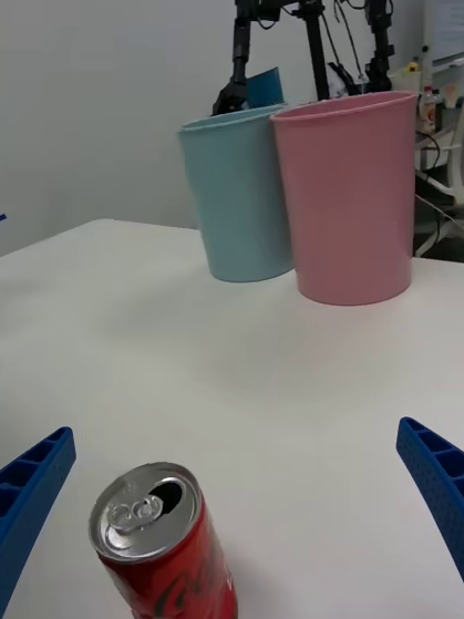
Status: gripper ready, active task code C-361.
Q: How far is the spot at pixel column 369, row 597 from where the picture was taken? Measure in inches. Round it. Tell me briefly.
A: The distance between the lens and the spot at pixel column 369, row 597 is 9 inches.
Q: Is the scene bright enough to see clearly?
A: Yes, the scene is evenly lit and the main objects are easy to see.
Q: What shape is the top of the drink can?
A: Round
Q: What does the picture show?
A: An opened red soda can stands between two blue gripper fingers on a white table, with a light blue bin and a pink bin behind it.
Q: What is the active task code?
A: C-361
